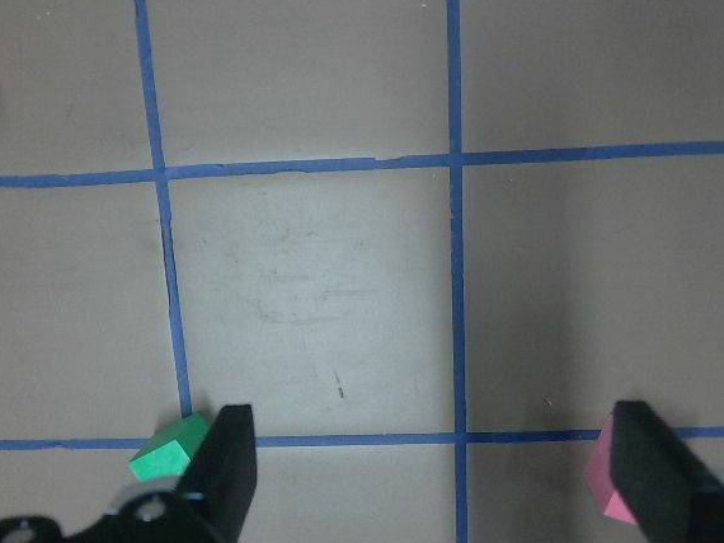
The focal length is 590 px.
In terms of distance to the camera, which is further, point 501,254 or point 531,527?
point 531,527

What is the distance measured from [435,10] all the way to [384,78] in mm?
62

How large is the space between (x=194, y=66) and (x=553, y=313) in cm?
35.0

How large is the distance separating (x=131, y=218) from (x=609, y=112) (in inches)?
15.49

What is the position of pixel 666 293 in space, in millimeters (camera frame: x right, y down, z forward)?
(248, 18, 474)

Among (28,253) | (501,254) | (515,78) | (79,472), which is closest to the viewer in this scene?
(515,78)

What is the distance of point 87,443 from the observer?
552mm

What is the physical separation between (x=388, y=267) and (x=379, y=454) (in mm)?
170

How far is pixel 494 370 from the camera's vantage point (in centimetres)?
50.2

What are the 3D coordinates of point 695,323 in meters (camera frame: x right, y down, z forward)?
(0.275, 0.043, 0.476)

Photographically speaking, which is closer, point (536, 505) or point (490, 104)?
point (490, 104)

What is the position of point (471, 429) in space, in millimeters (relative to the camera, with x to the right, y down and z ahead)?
(96, 137, 515)

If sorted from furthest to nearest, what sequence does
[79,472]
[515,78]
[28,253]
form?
[79,472] > [28,253] > [515,78]

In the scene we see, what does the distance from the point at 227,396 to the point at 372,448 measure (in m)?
0.136

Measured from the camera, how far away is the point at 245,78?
470 mm

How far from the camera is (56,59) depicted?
18.93 inches

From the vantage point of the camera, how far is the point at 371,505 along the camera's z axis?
0.539 metres

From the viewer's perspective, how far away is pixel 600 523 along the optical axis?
522 mm

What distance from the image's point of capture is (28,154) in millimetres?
500

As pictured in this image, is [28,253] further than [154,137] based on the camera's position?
Yes

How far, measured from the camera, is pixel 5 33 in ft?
1.576

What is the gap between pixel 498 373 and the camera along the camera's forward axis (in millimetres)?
502

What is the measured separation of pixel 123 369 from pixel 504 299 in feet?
1.105
